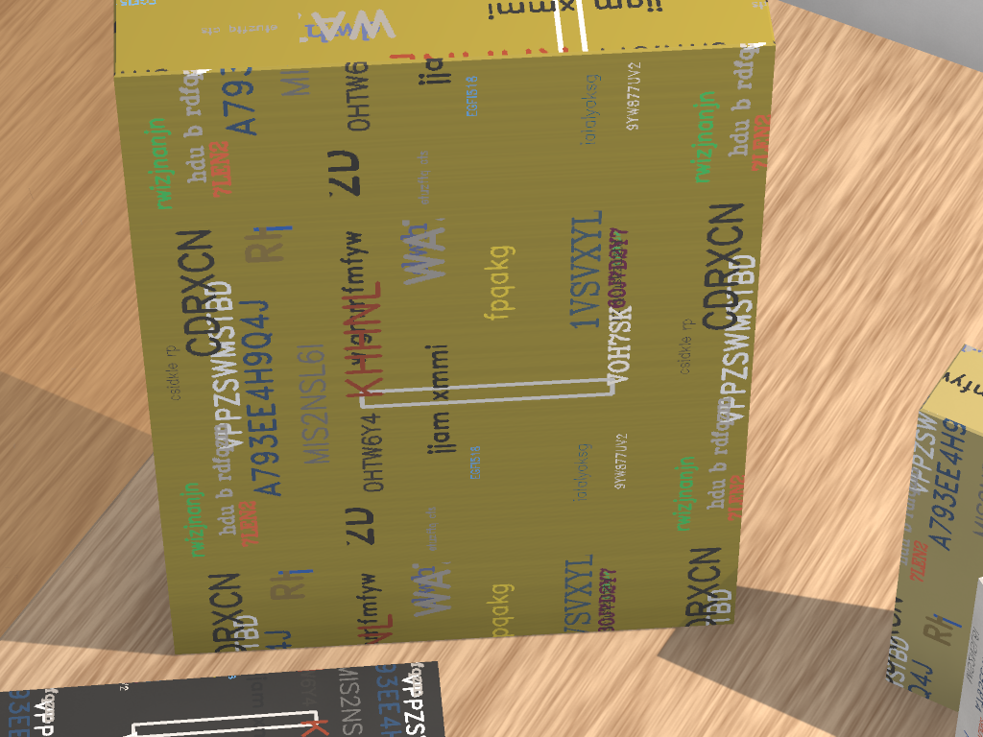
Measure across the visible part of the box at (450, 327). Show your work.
Physical size: about 21.1 cm
Endpoints: (140, 327), (755, 327)
Size in pixels = 755 - 140 = 615 px
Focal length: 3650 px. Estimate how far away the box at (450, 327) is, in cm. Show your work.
Depth = focal length * physical size / size in pixels = 3650 * 21.1 / 615 = 125.2 cm
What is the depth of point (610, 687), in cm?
135.8
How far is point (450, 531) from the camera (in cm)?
132.7
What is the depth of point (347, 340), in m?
1.250
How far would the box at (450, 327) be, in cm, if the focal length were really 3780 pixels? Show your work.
Depth = focal length * physical size / size in pixels = 3780 * 21.1 / 615 = 129.7 cm
